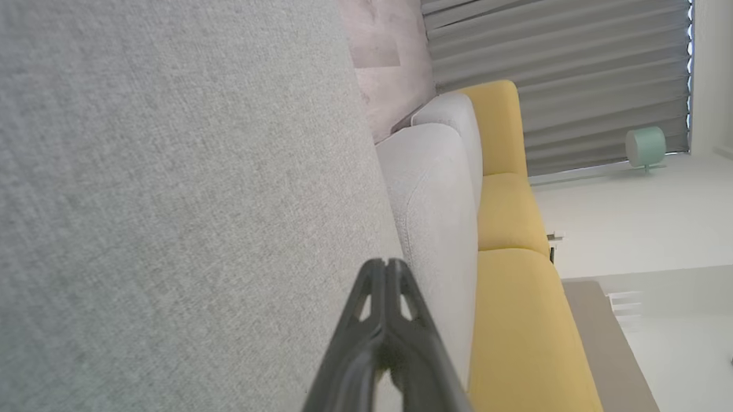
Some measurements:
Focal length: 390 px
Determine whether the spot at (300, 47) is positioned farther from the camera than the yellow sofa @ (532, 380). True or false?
False
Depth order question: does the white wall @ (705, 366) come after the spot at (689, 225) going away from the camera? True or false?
False
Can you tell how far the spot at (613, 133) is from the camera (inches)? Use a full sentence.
The distance from the camera to the spot at (613, 133) is 127.6 in.
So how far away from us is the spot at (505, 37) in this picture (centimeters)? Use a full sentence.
The estimated depth of the spot at (505, 37) from the camera is 324.7 cm.
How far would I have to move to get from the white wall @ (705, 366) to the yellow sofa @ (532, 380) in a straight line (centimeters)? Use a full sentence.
Going straight from the white wall @ (705, 366) to the yellow sofa @ (532, 380) covers 118.0 cm.
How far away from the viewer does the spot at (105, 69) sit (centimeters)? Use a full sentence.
Measured from the camera, the spot at (105, 69) is 13.4 cm away.
